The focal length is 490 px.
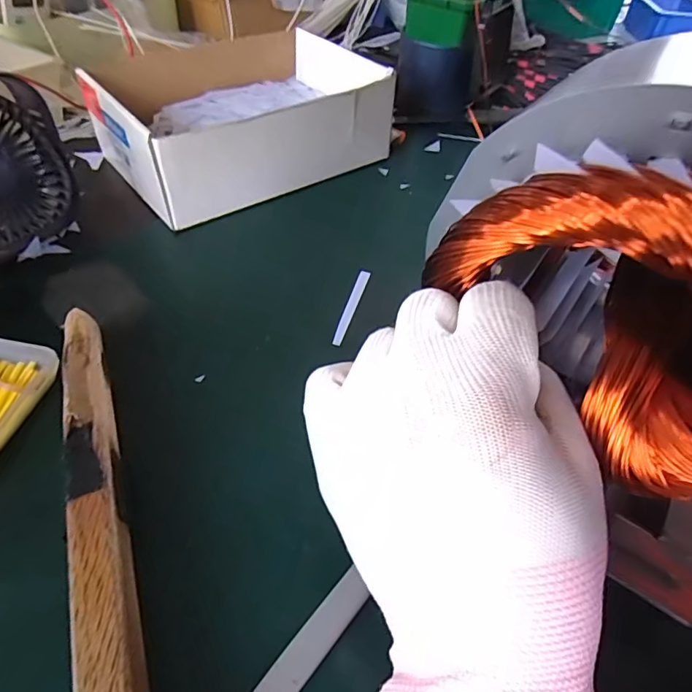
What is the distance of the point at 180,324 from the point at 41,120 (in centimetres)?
19.7

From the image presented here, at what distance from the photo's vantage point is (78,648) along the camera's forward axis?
0.19 metres

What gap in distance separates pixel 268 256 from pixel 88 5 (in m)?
0.46

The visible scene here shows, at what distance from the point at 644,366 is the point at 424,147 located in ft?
1.43

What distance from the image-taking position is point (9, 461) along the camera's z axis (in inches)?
10.41

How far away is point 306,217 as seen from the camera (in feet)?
1.44

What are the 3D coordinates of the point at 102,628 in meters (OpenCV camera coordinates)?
(-0.095, 0.110, 0.191)

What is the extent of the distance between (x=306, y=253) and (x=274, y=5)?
500 mm

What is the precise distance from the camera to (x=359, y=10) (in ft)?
2.51

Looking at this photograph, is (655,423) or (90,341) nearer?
(655,423)

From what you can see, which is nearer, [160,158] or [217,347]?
[217,347]

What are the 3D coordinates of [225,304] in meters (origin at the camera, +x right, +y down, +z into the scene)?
(-0.088, -0.031, 0.357)

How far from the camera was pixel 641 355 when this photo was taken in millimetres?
168

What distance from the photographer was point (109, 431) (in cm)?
25.8

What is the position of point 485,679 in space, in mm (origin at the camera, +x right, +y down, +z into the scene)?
(38, 92, 135)

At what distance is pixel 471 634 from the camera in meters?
0.14

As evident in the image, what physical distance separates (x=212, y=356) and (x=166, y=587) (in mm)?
140

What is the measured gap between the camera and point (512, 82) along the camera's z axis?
62.3 centimetres

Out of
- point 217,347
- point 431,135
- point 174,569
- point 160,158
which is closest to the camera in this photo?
point 174,569

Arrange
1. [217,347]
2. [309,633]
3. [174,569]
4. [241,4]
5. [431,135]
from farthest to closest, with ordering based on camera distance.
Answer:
1. [241,4]
2. [431,135]
3. [217,347]
4. [174,569]
5. [309,633]

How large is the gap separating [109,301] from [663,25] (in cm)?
95.2

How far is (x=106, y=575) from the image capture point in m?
0.20

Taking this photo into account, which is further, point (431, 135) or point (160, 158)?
point (431, 135)
